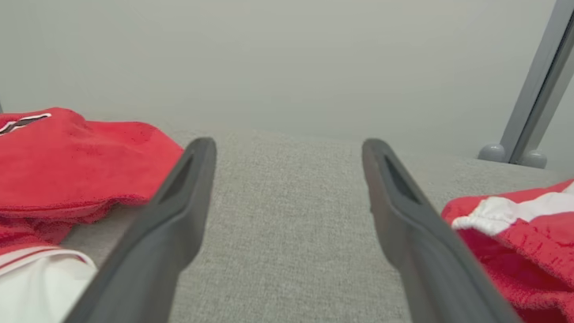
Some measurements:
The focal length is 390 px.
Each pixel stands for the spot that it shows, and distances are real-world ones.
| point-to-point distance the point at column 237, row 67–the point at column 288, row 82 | 8.9 cm |
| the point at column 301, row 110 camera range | 66.2 cm |
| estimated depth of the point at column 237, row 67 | 64.0 cm |
